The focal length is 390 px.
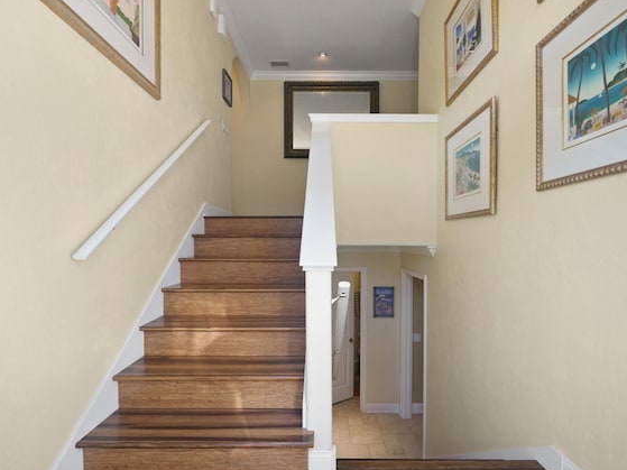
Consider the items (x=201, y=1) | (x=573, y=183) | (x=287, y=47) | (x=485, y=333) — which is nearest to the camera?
(x=573, y=183)

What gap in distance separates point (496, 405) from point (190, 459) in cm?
141

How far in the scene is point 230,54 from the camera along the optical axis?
3884mm

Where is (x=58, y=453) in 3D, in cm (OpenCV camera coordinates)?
(-88, 76, 135)

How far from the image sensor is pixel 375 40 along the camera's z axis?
407 cm

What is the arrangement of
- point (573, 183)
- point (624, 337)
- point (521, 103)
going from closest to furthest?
1. point (624, 337)
2. point (573, 183)
3. point (521, 103)

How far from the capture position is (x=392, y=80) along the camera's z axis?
16.0ft

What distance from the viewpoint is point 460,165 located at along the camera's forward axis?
243 centimetres

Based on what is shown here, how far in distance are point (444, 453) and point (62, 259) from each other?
263 cm

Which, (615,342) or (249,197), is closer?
(615,342)

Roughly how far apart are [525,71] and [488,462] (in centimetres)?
159

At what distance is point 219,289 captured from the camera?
2.26 metres

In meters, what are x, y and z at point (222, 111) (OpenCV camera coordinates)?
(-0.85, -1.16, 3.67)

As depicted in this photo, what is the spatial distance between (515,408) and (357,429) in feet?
10.9

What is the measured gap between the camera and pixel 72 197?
4.64 feet

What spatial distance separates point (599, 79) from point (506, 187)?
677 mm

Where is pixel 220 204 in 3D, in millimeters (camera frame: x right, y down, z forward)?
(-861, -280, 3599)

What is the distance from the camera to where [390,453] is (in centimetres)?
403

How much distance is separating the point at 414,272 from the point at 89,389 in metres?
3.07

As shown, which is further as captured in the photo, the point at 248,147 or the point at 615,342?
the point at 248,147

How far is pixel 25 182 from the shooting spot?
1.19 metres

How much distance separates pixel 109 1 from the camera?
1.65 metres

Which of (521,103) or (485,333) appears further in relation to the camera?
(485,333)
